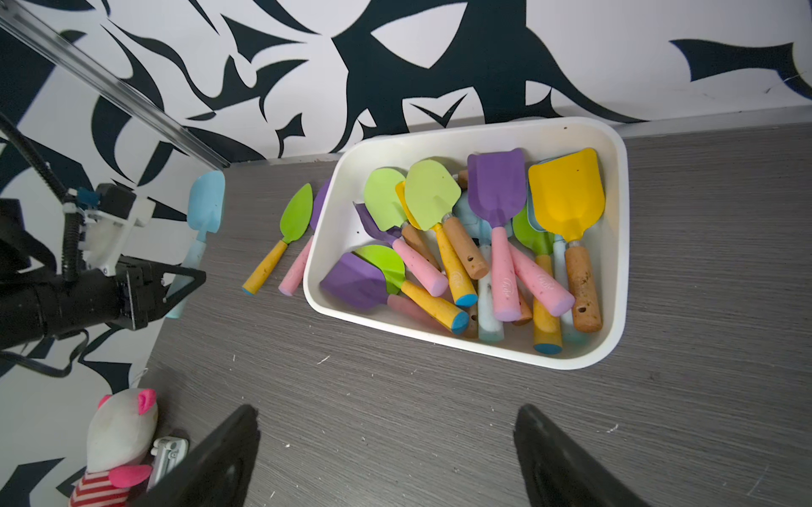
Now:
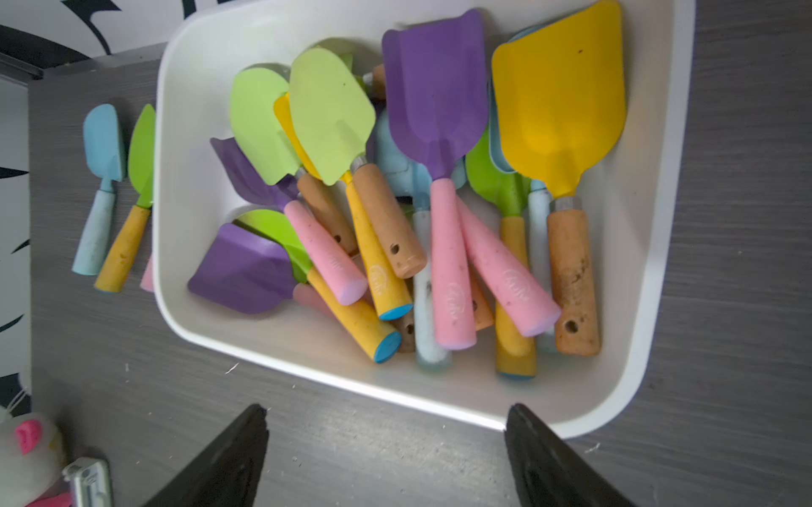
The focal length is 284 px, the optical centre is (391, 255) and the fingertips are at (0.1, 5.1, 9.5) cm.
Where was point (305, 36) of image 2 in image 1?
[419, 154]
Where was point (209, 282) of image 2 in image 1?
[332, 285]
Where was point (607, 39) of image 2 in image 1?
[590, 165]
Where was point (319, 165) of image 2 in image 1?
[419, 219]
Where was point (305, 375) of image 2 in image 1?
[405, 334]
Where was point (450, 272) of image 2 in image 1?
[504, 273]
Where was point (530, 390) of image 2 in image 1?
[556, 354]
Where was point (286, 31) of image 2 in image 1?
[409, 151]
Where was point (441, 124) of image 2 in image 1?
[498, 201]
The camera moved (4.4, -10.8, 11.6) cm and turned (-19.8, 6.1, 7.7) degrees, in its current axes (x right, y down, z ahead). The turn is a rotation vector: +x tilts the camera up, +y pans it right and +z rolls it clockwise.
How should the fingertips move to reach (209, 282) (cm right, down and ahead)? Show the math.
Same point in image 1: (332, 285)
Lens distortion: small
Without the rotation = (332, 285) rotated by (19.8, -6.1, -7.7) degrees = (296, 195)
Disparity in x = 296 − 209 = 87 px
Pixels from centre = 296 − 391 = -95 px
Depth = (focal length × move right − pixels from centre × move ahead) / disparity = (284 × 4.4 − (-95) × 11.6) / 87 = (1249.6 − (-1102)) / 87 = 2351.6 / 87 = 27.0 cm
Right of the camera ≈ -17.2 cm
Down from the camera ≈ 2.4 cm
From the fingertips = (right, down, depth) − fingertips = (-17.2, 2.4, 27.0) − (0.1, 5.1, 9.5) = (-17.3, -2.7, 17.5) cm
Would closing now pinch that exact spot? no
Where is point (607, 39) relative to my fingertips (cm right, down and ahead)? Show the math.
Same point in image 1: (590, 165)
Lens distortion: small
Without the rotation = (590, 165) rotated by (19.8, -6.1, -7.7) degrees = (561, 20)
Disparity in x = 561 − 607 = -46 px
Pixels from centre = 561 − 391 = 170 px
Depth = (focal length × move right − pixels from centre × move ahead) / disparity = (284 × 4.4 − 170 × 11.6) / (-46) = (1249.6 − 1972) / (-46) = -722.4 / (-46) = 15.7 cm
Right of the camera ≈ 12.0 cm
Down from the camera ≈ -11.2 cm
From the fingertips = (right, down, depth) − fingertips = (12.0, -11.2, 15.7) − (0.1, 5.1, 9.5) = (11.9, -16.3, 6.2) cm
Would closing now pinch that exact spot? no
